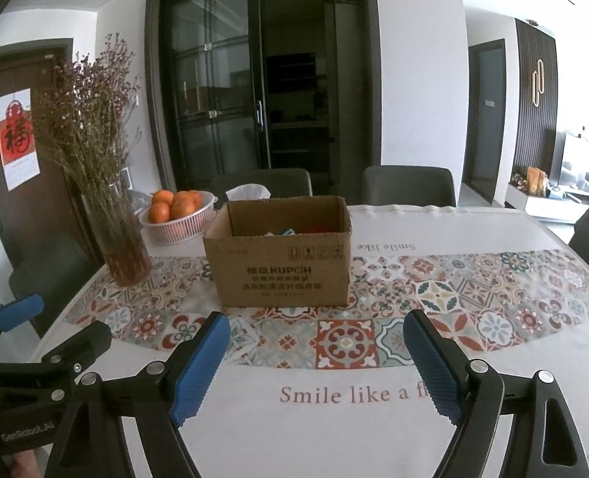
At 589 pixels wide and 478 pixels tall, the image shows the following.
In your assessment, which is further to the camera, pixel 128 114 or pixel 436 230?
pixel 128 114

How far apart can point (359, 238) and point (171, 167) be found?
1.698 meters

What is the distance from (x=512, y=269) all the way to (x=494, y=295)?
14.0cm

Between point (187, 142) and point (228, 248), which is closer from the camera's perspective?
point (228, 248)

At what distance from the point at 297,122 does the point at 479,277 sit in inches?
61.71

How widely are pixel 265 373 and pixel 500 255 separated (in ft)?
2.022

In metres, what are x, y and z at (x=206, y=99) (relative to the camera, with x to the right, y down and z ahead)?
(-0.624, -0.969, 1.555)

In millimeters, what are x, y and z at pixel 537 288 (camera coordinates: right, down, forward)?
(543, 111, 388)

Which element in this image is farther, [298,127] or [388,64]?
[298,127]

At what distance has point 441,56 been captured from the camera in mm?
1125

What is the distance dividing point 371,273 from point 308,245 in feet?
0.676

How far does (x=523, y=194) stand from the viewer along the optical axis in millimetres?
1802

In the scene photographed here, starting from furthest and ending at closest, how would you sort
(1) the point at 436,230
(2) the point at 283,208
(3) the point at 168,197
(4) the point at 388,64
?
1. (4) the point at 388,64
2. (3) the point at 168,197
3. (1) the point at 436,230
4. (2) the point at 283,208

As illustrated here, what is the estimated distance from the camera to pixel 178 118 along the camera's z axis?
1634 mm

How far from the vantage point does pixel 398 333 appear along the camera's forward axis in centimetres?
37.8

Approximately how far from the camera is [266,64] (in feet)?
4.786

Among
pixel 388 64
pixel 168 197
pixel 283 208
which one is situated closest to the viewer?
pixel 283 208

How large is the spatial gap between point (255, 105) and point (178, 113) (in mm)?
601

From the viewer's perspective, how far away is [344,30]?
1327 millimetres

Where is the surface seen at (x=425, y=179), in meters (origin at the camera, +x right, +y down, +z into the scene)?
(0.472, -0.220, 0.844)

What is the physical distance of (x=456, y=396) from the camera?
61mm

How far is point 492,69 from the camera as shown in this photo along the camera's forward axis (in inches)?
75.55

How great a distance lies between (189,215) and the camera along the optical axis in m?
0.685
